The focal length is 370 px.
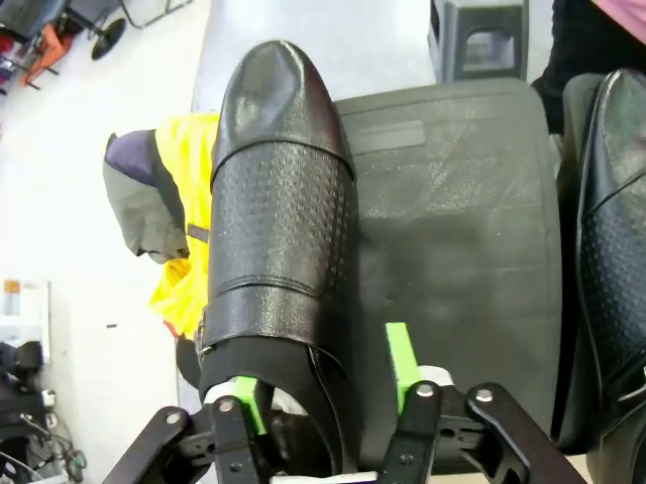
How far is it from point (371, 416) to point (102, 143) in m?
2.173

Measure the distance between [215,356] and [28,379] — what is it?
8.471 feet

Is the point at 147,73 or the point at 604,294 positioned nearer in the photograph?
the point at 604,294

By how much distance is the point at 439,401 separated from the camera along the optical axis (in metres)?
0.093

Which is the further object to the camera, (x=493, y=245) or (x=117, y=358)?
(x=117, y=358)

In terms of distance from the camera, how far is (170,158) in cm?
58.7

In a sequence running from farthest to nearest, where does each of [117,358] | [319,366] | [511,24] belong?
[117,358] > [511,24] > [319,366]

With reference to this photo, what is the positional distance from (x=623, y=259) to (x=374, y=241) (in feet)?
0.456

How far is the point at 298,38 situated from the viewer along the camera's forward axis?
145.1 cm

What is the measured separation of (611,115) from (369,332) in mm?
192

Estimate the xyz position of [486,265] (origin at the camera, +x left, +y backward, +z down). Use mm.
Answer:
(-91, -195, 10)

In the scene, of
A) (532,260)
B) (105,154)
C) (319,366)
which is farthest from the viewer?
(105,154)

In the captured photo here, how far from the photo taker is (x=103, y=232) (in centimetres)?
167.6

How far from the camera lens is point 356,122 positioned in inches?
8.01

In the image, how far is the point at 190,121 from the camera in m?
0.578

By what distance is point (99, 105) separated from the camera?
187.5cm

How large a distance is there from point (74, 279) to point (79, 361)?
18.13 inches

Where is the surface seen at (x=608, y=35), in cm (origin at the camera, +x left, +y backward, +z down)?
(-38.0, -32.1, -28.6)

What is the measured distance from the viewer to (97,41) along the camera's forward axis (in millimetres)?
2025

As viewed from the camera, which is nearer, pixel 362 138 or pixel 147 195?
pixel 362 138

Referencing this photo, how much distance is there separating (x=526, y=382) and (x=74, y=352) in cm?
218.5

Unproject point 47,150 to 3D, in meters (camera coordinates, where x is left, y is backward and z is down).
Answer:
(1.983, -2.019, -0.697)

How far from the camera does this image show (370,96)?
20.0 centimetres
